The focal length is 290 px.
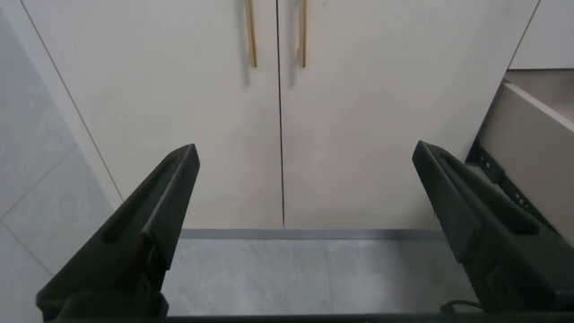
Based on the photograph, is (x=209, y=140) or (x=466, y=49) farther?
(x=209, y=140)

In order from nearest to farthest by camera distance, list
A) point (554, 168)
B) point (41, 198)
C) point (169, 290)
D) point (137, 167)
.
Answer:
point (554, 168) → point (41, 198) → point (137, 167) → point (169, 290)

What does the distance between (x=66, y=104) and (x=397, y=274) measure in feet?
2.93

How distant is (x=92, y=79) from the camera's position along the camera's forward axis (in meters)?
0.52

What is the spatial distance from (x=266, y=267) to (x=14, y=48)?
732mm

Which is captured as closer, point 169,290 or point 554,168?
point 554,168

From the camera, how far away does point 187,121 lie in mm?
575

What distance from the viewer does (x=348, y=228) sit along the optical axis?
31.64 inches

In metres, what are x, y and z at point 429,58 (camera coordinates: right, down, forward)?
(0.251, -0.185, 0.492)

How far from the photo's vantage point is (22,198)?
492mm

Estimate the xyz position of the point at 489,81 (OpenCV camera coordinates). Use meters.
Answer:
(0.377, -0.155, 0.519)

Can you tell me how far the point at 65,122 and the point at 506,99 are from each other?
2.819ft

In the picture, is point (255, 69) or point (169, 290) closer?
point (255, 69)

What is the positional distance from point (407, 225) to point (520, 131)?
37.9 centimetres

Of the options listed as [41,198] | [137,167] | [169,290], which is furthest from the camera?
[169,290]

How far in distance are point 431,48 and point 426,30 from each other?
0.03 metres

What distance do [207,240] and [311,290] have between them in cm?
36.1

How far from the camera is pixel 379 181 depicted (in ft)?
2.25

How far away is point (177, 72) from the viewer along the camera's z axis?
0.51 metres

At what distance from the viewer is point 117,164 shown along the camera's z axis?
64.7cm

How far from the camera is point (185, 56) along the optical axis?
1.610 feet

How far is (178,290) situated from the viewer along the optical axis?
30.93 inches

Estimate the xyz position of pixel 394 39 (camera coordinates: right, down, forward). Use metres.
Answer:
(0.183, -0.208, 0.472)
